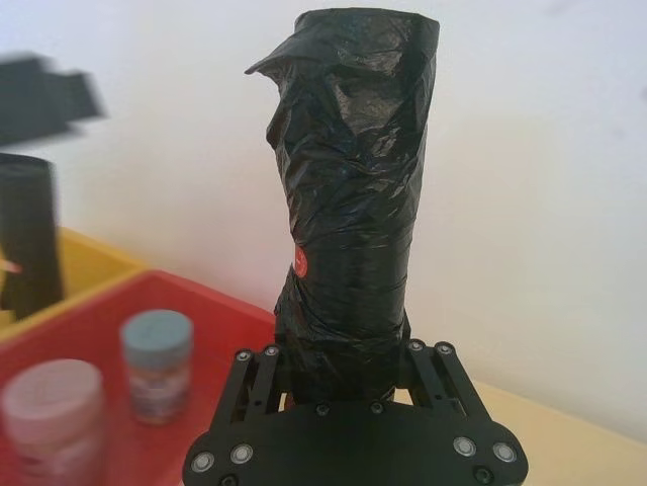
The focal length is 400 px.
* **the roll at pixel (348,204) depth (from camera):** 11.2 cm
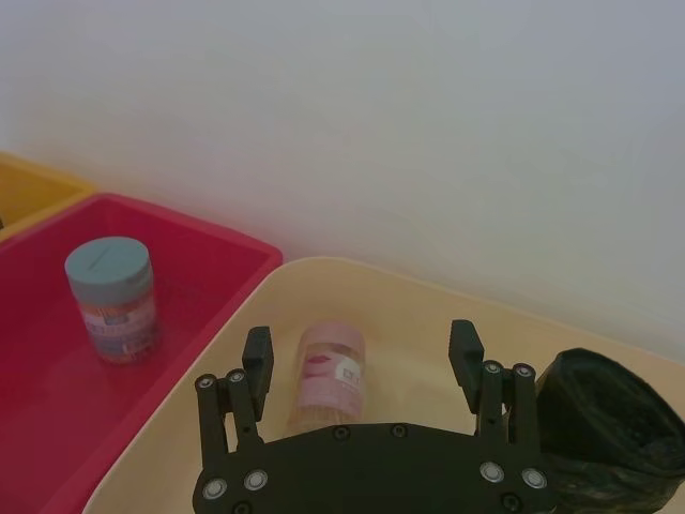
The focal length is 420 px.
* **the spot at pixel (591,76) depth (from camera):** 22.5 cm
